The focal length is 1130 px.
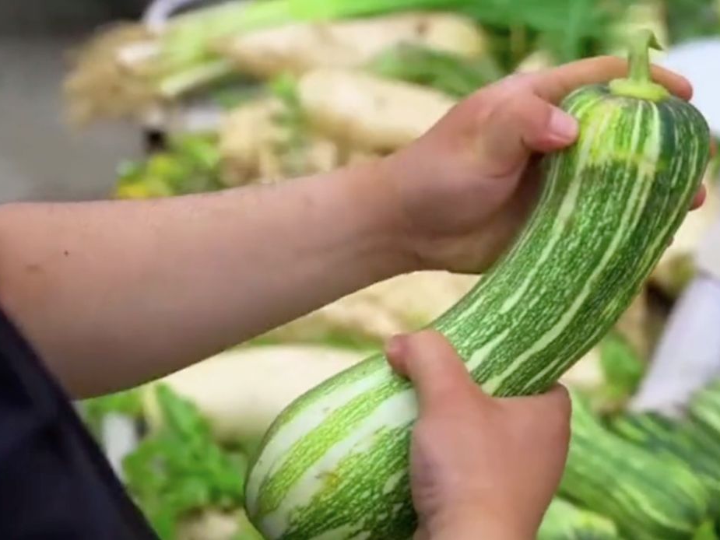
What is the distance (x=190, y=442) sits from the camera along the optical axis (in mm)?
1083

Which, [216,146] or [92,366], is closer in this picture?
[92,366]

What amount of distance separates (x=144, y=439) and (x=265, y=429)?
121 mm

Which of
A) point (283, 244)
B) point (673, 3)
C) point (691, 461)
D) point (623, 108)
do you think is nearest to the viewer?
point (623, 108)

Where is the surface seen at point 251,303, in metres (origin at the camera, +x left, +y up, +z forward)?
(0.07, -0.02, 0.75)

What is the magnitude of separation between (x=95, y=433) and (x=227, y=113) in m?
0.43

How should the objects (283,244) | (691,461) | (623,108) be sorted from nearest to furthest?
(623,108) → (283,244) → (691,461)

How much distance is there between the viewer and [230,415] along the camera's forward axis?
1104 mm

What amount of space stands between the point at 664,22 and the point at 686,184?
0.68 metres

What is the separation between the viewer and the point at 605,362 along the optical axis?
3.68ft

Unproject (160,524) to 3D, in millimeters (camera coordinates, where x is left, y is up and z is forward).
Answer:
(187, -238, 1056)

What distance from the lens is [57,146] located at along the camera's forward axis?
53.6 inches

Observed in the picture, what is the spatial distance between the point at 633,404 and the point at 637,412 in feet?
0.05

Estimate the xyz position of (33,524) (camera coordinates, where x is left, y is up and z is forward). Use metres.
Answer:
(0.15, -0.12, 0.51)

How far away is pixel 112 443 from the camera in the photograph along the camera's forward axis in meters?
1.11

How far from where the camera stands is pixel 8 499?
50 cm

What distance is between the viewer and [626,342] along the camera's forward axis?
1.14m

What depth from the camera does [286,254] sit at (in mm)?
752

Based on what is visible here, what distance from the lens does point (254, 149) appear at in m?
1.25

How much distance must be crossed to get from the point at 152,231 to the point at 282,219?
0.28ft

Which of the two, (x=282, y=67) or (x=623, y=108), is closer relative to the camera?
(x=623, y=108)

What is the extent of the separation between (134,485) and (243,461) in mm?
106
